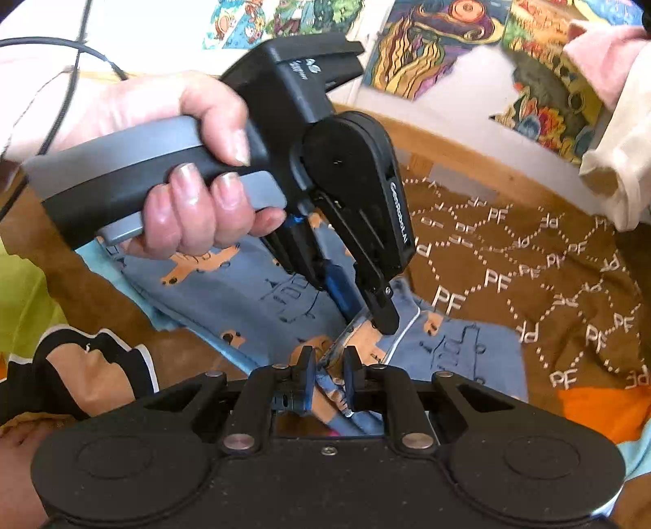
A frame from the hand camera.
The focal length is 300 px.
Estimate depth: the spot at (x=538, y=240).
394 mm
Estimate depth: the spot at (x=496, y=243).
412 mm
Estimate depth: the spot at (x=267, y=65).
110 mm
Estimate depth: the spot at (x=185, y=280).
227 mm
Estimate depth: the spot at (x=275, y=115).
128 mm
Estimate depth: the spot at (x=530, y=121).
470 mm
